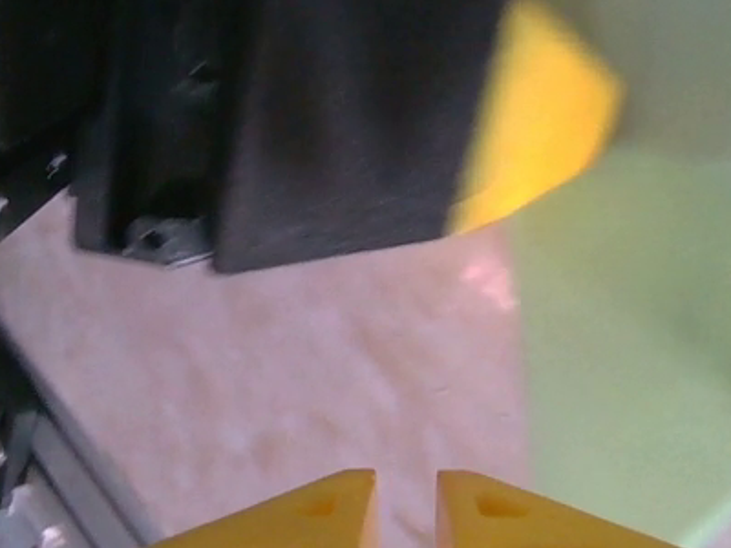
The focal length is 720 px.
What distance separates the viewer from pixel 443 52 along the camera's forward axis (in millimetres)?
93

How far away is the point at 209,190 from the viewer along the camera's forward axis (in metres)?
0.11

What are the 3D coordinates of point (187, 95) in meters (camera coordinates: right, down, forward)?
(-0.025, -0.025, 0.099)

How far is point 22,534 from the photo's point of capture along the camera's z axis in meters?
0.34

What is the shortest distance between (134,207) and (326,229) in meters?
0.03

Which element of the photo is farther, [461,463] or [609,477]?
[461,463]

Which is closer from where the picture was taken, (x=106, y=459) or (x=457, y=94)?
(x=457, y=94)

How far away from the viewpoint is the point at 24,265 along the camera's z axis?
304mm

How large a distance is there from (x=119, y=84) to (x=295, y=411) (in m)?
0.12

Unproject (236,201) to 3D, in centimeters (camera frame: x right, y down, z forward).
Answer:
(-1.8, -1.0, 10.1)

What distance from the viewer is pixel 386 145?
9.9 centimetres

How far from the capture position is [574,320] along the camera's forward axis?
141 millimetres

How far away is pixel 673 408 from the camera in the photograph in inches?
5.13

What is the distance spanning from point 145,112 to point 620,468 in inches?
4.25

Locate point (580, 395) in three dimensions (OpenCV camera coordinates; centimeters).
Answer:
(4.3, 2.4, 14.3)

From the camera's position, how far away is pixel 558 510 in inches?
3.05

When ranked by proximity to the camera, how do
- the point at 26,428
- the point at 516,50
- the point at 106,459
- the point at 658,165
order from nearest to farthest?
1. the point at 516,50
2. the point at 658,165
3. the point at 106,459
4. the point at 26,428

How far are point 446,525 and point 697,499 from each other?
0.250 ft

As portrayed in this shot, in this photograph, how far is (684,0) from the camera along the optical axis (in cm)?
11.7

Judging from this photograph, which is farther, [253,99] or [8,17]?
[253,99]

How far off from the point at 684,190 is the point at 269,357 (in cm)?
12.3

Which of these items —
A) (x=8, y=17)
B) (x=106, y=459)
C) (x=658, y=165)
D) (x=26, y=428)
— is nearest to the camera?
(x=8, y=17)

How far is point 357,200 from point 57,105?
40mm
